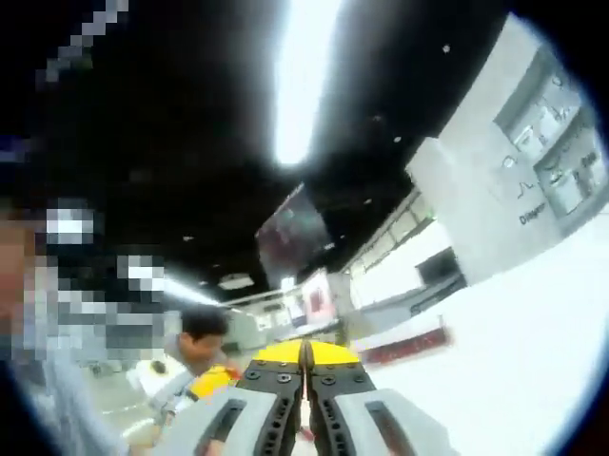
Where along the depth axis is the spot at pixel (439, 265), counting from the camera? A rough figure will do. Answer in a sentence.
I'd estimate 2.8m.
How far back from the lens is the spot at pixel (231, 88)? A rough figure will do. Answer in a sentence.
It's 1.2m away.
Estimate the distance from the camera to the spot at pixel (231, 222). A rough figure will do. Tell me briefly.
Estimated at 2.8m.
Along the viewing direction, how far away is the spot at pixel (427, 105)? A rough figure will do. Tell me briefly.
Roughly 1.7m.
